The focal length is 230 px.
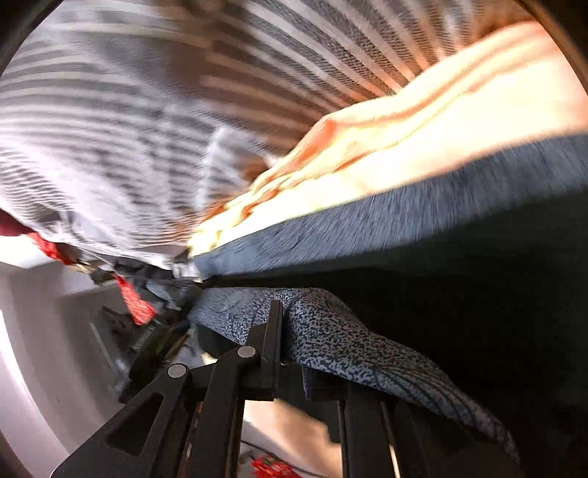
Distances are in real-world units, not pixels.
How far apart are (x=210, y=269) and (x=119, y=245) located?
22.2 centimetres

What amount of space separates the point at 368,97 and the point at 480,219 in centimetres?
9.7

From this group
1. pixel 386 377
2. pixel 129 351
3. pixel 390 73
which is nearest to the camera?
pixel 386 377

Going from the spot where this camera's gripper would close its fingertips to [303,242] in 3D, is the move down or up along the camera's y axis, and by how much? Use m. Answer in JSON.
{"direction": "up", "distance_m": 0.044}

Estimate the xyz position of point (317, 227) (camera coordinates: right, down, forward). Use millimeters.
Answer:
(21, -19, 178)

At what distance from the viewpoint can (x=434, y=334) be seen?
117mm

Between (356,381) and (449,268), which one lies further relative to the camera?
(449,268)

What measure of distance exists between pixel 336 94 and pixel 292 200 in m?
0.100

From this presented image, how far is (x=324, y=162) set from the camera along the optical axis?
0.482ft

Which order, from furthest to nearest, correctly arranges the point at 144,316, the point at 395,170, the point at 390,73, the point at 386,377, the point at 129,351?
1. the point at 144,316
2. the point at 129,351
3. the point at 395,170
4. the point at 390,73
5. the point at 386,377

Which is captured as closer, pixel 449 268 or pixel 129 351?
pixel 449 268

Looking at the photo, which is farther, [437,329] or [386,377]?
[437,329]

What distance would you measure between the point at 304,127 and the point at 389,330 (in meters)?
0.150

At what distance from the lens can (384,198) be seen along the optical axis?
132 mm

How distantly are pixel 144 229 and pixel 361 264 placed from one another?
0.277 m

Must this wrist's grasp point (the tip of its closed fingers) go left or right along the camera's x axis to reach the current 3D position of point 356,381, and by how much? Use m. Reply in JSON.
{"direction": "right", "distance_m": 0.021}

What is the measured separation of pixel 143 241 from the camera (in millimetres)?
315

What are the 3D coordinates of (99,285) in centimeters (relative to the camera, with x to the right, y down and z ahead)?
(-267.9, 48.1, 229.4)

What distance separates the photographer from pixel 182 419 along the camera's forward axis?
4.8 cm

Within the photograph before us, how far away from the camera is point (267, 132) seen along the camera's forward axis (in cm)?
12.1

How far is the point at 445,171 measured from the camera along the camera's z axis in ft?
0.325

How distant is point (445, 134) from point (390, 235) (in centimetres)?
7.2

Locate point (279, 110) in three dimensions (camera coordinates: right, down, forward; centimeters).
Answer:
(-0.6, -8.1, 11.3)

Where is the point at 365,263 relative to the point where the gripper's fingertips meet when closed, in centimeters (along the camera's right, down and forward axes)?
(5.1, -2.8, 2.2)

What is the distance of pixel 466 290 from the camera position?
0.325 feet

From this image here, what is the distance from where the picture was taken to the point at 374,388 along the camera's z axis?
0.061 meters

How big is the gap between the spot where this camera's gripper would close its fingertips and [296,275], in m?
0.081
